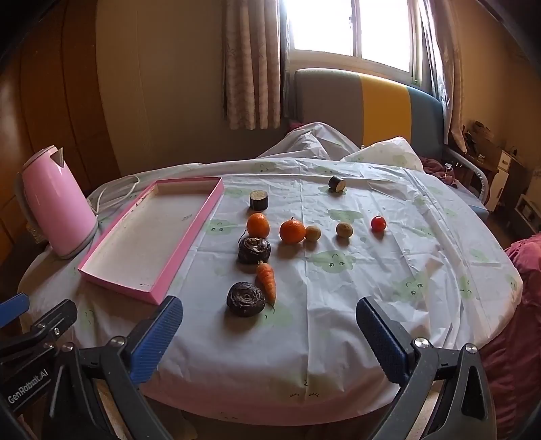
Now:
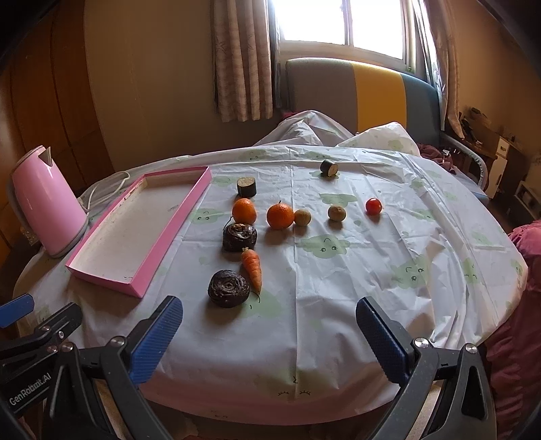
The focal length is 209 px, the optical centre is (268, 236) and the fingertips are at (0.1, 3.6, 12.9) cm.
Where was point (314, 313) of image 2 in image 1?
[323, 323]
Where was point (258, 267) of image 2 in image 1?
[273, 280]
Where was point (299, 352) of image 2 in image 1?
[310, 358]
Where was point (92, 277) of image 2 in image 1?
[105, 282]
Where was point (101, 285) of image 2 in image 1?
[115, 290]
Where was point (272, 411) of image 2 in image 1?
[283, 411]
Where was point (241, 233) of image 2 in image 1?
[256, 247]
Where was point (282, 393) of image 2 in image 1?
[293, 395]
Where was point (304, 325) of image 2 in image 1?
[314, 334]
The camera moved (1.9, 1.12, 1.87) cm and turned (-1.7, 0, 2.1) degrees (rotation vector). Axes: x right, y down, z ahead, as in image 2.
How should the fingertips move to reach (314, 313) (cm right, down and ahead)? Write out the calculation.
Same point in image 1: (323, 323)
Lens distortion: too large to triangulate
Estimated depth ≈ 20.1 cm
Right of the camera ≈ 4.7 cm
Down from the camera ≈ 7.9 cm
Offset = (right, down, depth) − fingertips = (4.7, 7.9, 20.1) − (0.1, 3.6, 12.9) = (4.6, 4.3, 7.2) cm
Between the fingers? no
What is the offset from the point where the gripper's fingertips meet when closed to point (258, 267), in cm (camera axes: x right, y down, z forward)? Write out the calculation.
Same point in image 1: (273, 280)
Lens distortion: small
With the camera's turn undone = (273, 280) rotated by (1.7, 0, -2.1) degrees = (274, 273)
Shift in x = 274 − 258 = 16 px
Pixels from centre = 274 − 268 = 6 px
Depth = (focal length × move right − pixels from centre × move ahead) / shift = (209 × 1.9 − 6 × 1.87) / 16 = (397.1 − 11.22) / 16 = 385.88 / 16 = 24.1 cm
Right of the camera = (x − centre x) × depth / focal length = (258 − 268) × 24.1 / 209 = -1.2 cm
Down from the camera = (y − centre y) × depth / focal length = (267 − 236) × 24.1 / 209 = 3.6 cm
Offset = (right, down, depth) − fingertips = (-1.2, 3.6, 24.1) − (0.1, 3.6, 12.9) = (-1.3, 0.0, 11.2) cm
Between the fingers? no
